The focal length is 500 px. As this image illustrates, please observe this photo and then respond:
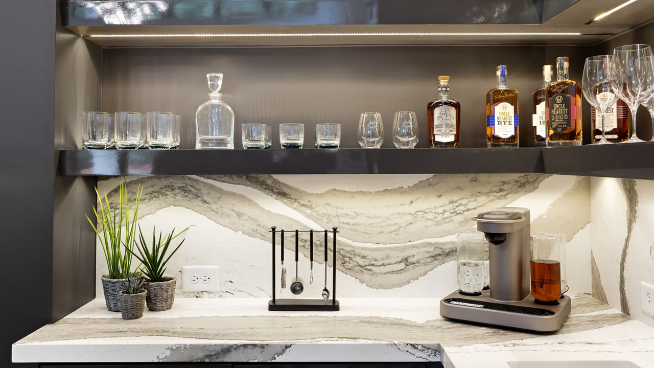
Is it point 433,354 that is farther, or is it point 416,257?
point 416,257

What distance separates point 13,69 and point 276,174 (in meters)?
0.87

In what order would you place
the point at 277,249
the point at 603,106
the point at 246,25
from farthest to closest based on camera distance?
1. the point at 277,249
2. the point at 246,25
3. the point at 603,106

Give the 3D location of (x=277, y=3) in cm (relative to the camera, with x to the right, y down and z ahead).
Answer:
(-16, -57, 159)

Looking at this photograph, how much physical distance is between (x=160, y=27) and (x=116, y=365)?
1.04 m

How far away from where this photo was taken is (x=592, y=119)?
1.59 meters

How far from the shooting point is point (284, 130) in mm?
1688

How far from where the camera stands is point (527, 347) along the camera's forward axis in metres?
1.36

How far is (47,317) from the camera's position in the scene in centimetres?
154

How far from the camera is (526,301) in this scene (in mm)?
1575

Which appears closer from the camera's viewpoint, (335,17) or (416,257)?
(335,17)

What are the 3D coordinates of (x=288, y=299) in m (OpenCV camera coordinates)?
(-0.14, 0.41, 1.78)

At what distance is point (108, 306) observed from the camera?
1669 millimetres

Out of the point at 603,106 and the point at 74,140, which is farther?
the point at 74,140

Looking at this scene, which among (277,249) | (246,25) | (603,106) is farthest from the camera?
(277,249)

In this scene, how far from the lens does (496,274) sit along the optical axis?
62.7 inches

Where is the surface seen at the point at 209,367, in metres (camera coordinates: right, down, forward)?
(-0.33, 0.51, 1.39)

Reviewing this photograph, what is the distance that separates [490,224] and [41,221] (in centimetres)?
138

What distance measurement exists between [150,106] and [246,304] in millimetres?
822

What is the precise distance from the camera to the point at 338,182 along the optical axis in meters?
1.88

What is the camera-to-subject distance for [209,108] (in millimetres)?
1751

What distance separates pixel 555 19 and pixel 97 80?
62.4 inches

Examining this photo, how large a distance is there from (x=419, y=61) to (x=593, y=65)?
2.17ft
